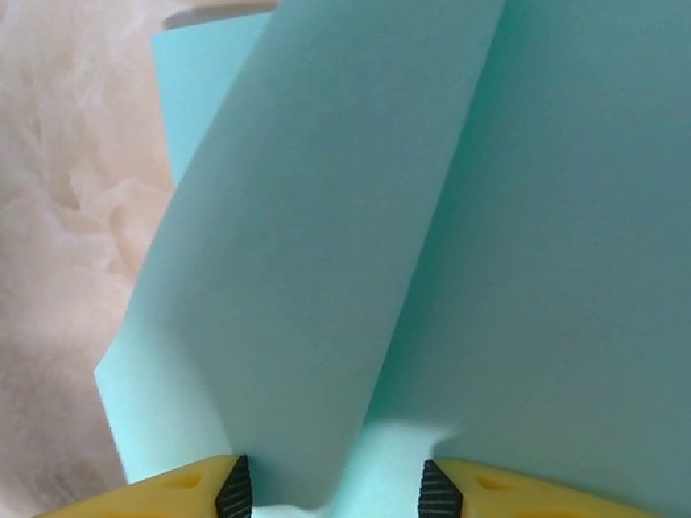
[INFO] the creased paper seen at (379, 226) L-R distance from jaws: Right 0.5 cm
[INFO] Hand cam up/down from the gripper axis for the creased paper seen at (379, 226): Up
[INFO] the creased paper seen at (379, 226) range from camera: 7.8 cm
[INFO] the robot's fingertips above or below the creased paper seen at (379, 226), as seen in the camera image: Below
